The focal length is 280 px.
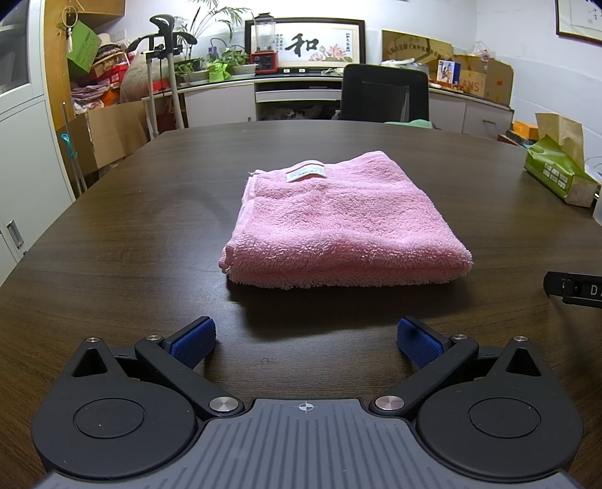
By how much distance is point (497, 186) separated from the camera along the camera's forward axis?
0.328 m

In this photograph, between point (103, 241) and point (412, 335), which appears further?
point (103, 241)

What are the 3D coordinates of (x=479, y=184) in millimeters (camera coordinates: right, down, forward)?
(237, -98, 328)

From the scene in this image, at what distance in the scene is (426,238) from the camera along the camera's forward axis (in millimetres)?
174

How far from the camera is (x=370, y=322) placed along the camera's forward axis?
0.158 metres

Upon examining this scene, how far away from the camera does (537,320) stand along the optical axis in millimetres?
149

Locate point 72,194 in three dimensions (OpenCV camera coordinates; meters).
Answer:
(-1.031, -0.265, 0.881)

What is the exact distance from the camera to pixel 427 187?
0.305m

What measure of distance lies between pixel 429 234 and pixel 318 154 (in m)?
0.247

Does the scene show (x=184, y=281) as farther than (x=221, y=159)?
No

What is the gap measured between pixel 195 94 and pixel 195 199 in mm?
1418

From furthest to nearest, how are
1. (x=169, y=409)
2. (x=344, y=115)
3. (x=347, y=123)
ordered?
1. (x=344, y=115)
2. (x=347, y=123)
3. (x=169, y=409)

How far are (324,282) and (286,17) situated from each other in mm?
2142

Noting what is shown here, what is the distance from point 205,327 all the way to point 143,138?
1814 millimetres

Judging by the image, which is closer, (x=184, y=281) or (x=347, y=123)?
(x=184, y=281)

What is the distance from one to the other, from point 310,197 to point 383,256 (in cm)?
8.6

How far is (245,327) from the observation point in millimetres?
156

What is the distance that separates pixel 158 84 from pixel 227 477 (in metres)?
1.982

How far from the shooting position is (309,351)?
14.3cm

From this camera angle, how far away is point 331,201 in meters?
0.219

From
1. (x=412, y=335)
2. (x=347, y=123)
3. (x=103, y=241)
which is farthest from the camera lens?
(x=347, y=123)

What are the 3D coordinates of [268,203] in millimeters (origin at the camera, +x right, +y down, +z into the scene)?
(-32, -41, 222)

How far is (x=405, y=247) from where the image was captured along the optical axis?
165mm
